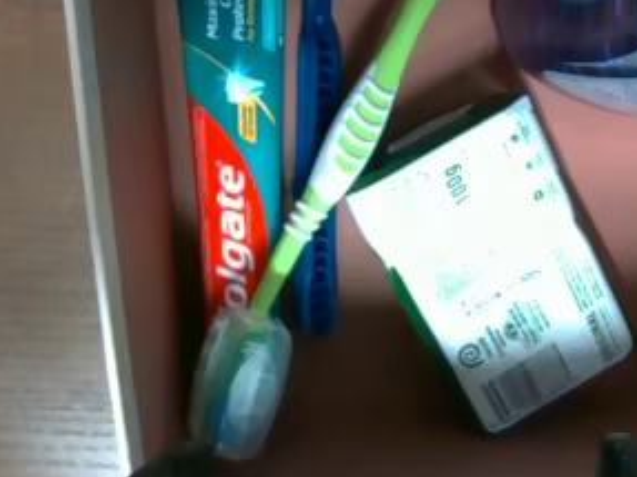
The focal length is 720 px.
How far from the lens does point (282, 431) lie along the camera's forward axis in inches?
8.95

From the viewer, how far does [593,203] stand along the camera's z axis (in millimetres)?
223

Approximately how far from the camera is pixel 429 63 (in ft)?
0.69

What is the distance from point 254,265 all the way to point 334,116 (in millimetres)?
47

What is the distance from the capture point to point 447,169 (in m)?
0.19

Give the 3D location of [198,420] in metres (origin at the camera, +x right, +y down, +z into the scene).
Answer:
(-0.031, 0.048, 0.196)

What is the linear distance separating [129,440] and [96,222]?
40mm

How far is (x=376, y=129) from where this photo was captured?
185 mm

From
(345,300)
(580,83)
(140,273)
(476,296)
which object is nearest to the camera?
(140,273)

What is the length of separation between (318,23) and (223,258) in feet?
0.23

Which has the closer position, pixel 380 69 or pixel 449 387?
pixel 380 69

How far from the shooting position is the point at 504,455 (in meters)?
0.20

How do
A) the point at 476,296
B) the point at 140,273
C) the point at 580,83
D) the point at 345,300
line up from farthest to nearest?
the point at 345,300
the point at 476,296
the point at 580,83
the point at 140,273

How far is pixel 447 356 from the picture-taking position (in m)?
0.20

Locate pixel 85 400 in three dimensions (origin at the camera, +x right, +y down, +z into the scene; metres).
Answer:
(-0.070, 0.049, 0.227)

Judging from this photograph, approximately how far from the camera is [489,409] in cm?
20.8

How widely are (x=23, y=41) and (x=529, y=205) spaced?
14.6 centimetres

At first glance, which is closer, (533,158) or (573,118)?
(533,158)

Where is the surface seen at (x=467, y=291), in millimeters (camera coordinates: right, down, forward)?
(42, 15, 199)

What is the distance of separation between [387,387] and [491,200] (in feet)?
0.23

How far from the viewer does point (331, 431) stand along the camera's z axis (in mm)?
227

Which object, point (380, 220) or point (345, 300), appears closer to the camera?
point (380, 220)

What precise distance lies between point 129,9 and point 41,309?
0.10 m
